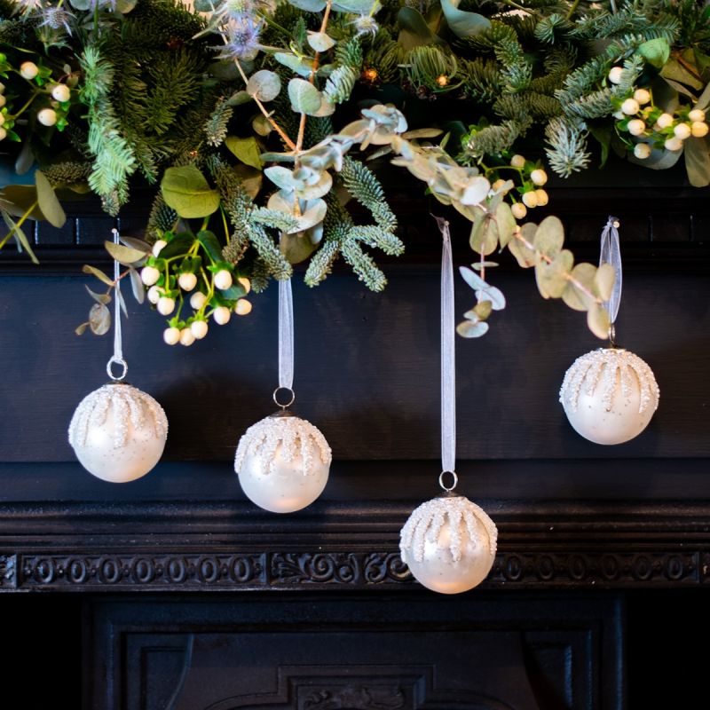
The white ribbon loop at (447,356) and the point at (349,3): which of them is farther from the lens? white ribbon loop at (447,356)
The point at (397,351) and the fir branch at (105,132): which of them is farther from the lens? point at (397,351)
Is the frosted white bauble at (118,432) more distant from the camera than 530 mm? Yes.
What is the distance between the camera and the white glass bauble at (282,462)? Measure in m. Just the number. 0.94
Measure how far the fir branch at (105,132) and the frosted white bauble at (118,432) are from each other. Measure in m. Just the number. 0.24
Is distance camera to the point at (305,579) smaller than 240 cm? Yes.
